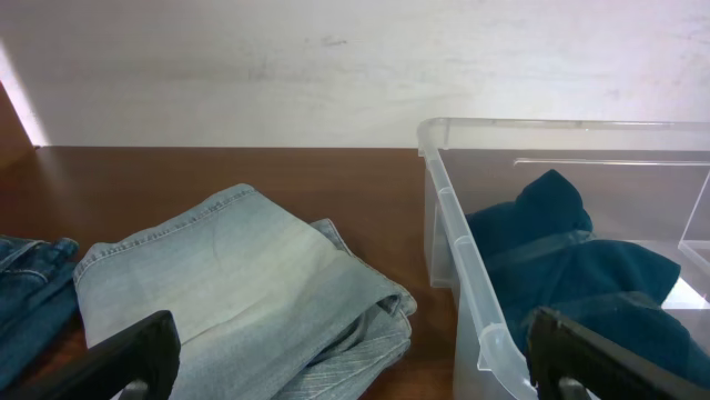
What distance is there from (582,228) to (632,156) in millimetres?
137

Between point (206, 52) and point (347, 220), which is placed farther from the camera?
point (206, 52)

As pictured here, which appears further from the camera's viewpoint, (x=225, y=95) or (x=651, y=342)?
(x=225, y=95)

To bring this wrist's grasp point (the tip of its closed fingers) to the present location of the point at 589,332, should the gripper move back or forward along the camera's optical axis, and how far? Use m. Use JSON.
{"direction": "back", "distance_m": 0.019}

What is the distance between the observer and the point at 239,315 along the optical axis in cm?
27.8

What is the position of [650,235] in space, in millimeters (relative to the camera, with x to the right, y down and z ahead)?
(324, 37, 392)

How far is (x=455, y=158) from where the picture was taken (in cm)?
35.0

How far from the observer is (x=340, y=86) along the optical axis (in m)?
0.565

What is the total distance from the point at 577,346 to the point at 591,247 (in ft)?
0.735

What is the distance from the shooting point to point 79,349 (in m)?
0.282

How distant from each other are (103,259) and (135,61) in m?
0.383

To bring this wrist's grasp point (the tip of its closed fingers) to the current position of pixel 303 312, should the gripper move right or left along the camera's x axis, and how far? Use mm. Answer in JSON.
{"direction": "left", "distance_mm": 37}

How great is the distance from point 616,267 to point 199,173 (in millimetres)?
508

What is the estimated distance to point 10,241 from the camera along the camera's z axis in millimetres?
307

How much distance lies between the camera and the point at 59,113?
0.588 meters

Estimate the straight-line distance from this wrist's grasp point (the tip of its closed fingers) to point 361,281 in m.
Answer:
0.174

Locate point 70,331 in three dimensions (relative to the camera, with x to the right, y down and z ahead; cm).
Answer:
(-23.6, 10.8, 29.4)

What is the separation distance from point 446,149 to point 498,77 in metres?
0.289

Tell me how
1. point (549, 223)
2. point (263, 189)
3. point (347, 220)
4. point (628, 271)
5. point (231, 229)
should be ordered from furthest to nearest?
1. point (263, 189)
2. point (347, 220)
3. point (231, 229)
4. point (549, 223)
5. point (628, 271)

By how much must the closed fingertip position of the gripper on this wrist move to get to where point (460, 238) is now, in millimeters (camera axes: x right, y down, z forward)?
(61, -12, 111)

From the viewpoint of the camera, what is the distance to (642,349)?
0.199 m

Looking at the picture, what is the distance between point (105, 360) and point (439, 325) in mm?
272

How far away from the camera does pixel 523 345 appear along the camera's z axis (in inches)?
8.76

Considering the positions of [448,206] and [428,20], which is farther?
[428,20]

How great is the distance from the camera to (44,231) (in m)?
0.411

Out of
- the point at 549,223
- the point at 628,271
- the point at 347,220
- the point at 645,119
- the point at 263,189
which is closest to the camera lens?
the point at 628,271

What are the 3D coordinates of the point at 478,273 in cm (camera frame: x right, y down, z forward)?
(6.2, 3.7, 18.2)
